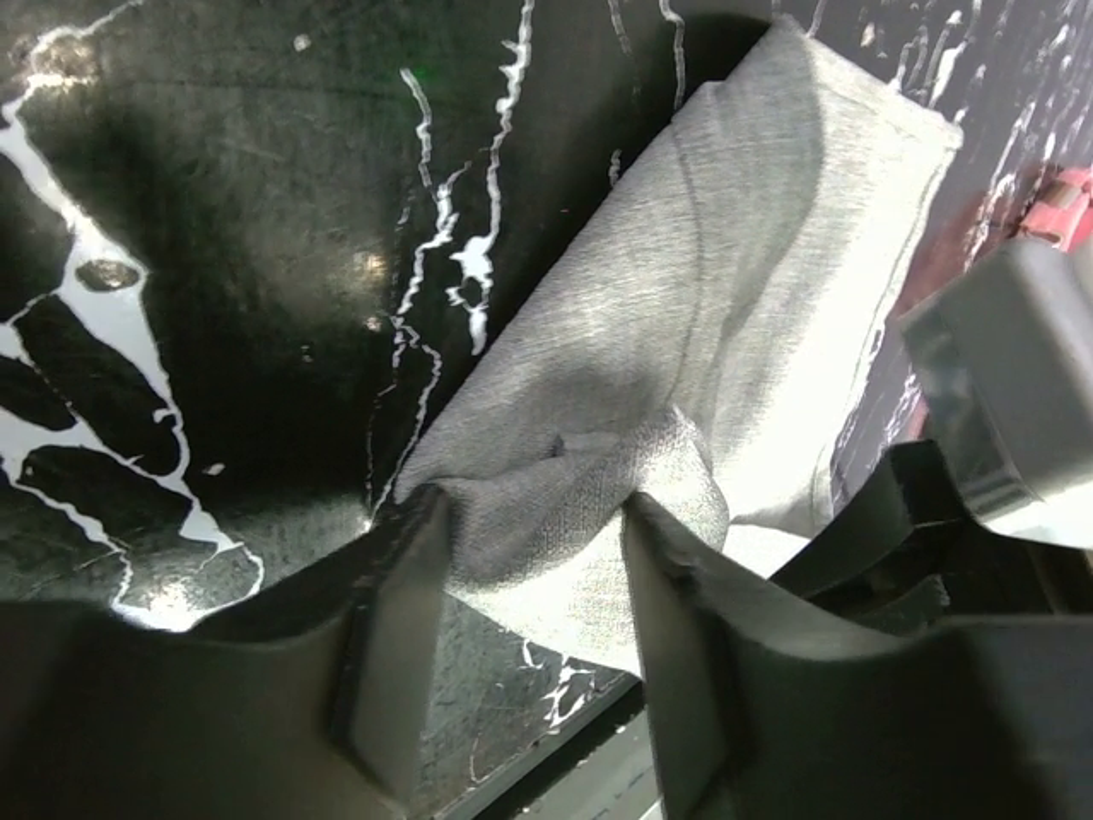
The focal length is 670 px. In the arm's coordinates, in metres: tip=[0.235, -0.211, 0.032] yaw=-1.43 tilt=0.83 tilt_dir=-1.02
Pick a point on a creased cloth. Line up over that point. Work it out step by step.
Creased cloth: at (685, 363)
Spot straight below the gripper: (540, 502)
Offset right in the picture ≈ 0.069 m
Offset up in the picture ≈ 0.005 m
Picture right, in the arm's axes = (cos(yaw), sin(yaw)) = (cos(-1.43), sin(-1.43)) = (0.140, -0.990)
Picture up, in the arm's axes = (-sin(yaw), cos(yaw)) = (0.990, 0.140)
Move = offset right × picture right + offset up × picture up = 0.069 × (0.140, -0.990) + 0.005 × (0.990, 0.140) = (0.015, -0.068) m
New position = tip + move = (0.235, -0.211) + (0.015, -0.068) = (0.250, -0.279) m
Length of the move = √(0.015² + (-0.068)²) = 0.070 m
Lined up before the move (within 0.02 m)? 0.070 ≥ 0.02, so no
